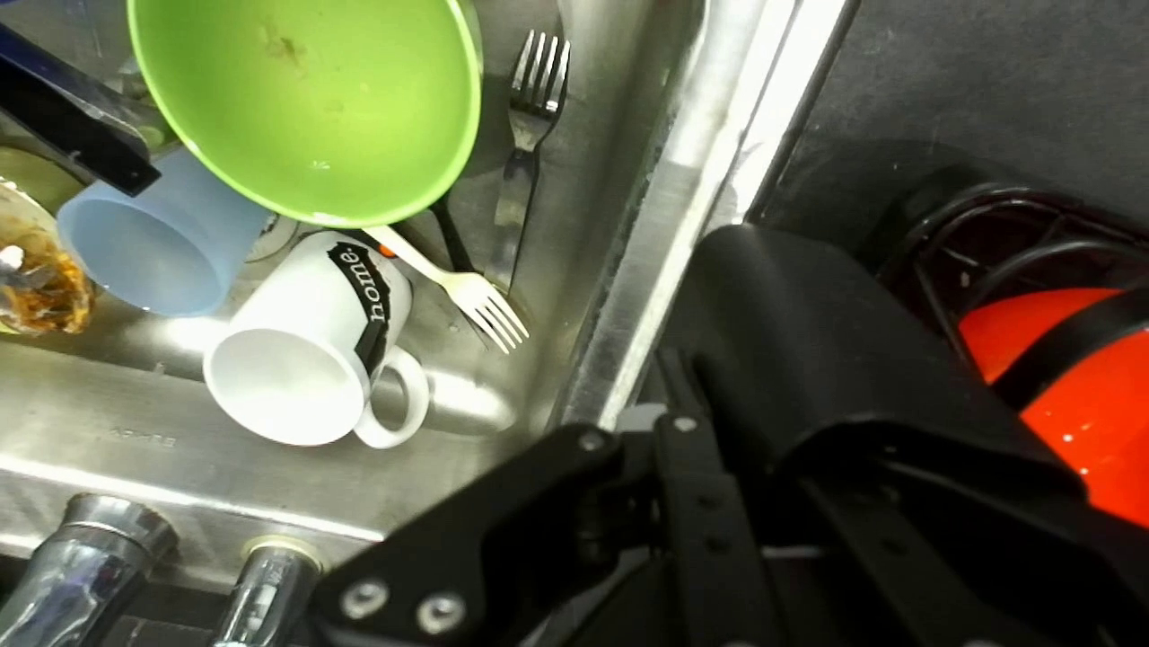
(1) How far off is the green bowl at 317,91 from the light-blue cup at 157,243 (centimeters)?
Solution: 14.3 centimeters
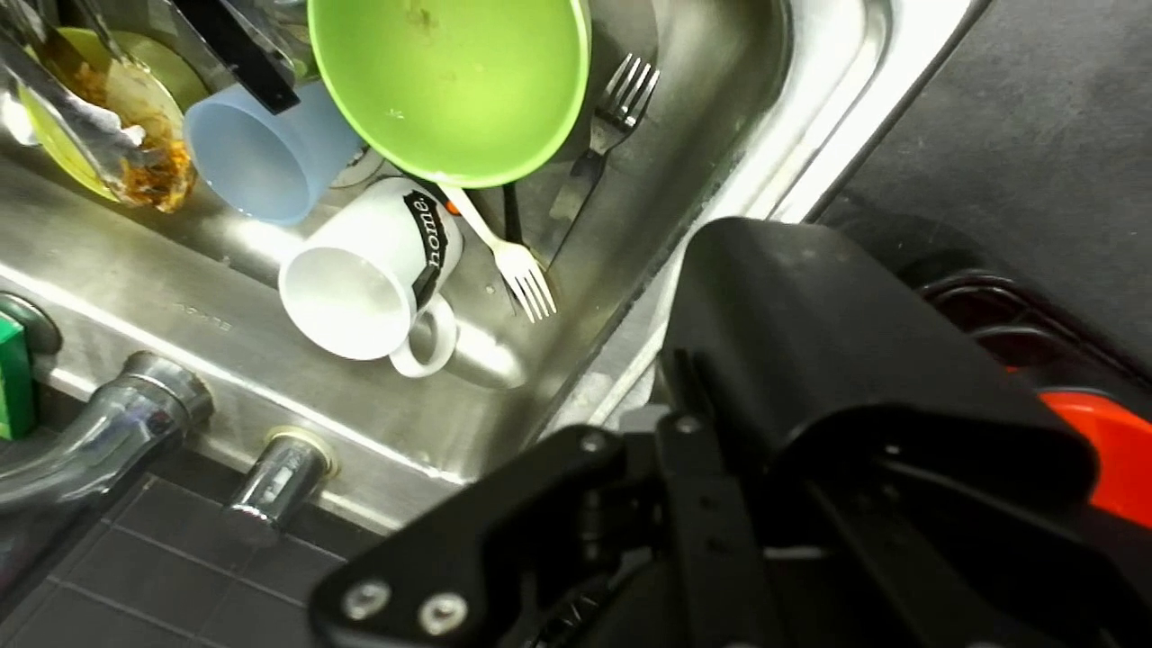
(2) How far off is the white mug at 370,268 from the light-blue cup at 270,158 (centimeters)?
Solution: 10.7 centimeters
